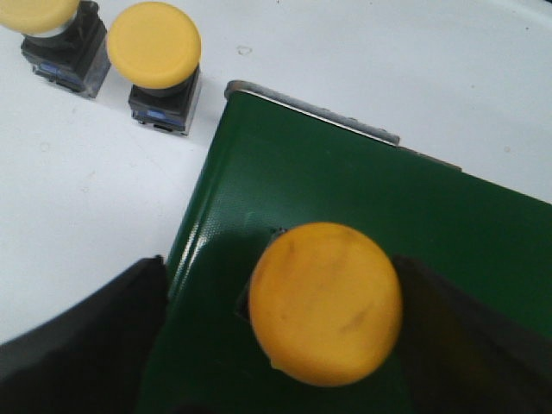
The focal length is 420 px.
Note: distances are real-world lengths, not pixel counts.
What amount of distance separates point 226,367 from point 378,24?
0.23 meters

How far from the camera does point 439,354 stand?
0.296 ft

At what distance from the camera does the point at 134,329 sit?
0.334 feet

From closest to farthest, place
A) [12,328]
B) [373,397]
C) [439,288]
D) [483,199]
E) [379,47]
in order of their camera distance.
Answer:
[439,288] < [373,397] < [483,199] < [12,328] < [379,47]

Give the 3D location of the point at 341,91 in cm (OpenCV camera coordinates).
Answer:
(4.1, -6.1, 26.9)

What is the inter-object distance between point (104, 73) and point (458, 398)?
9.31 inches

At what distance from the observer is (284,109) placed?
18.7 centimetres

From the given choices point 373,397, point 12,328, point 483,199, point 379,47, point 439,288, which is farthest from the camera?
point 379,47

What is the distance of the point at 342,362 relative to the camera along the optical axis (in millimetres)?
101

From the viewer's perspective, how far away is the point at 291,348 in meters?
0.10

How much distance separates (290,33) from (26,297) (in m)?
0.21

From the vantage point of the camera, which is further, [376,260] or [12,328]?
[12,328]

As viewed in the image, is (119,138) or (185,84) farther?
(119,138)

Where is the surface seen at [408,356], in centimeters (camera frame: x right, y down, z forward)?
(3.2, 4.1, 10.5)

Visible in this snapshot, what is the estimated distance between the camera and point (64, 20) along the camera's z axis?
6.98 inches

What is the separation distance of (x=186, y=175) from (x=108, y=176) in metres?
0.04

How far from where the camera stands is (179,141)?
24.9cm

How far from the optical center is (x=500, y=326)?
0.261 ft

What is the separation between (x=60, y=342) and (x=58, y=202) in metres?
0.18

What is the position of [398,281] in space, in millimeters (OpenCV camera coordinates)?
(31, 24, 108)

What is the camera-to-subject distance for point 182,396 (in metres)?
0.16

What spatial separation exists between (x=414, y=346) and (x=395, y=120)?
0.632 ft

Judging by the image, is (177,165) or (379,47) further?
(379,47)
